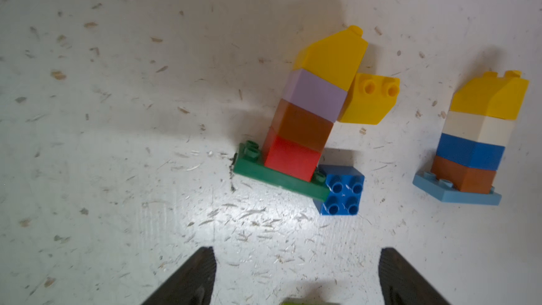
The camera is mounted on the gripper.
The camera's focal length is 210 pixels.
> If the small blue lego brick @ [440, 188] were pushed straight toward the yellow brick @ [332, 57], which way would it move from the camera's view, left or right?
Left.
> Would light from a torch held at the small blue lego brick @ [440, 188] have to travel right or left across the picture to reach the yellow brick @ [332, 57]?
Left.
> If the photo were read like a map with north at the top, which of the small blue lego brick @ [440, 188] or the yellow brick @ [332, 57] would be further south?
The small blue lego brick.
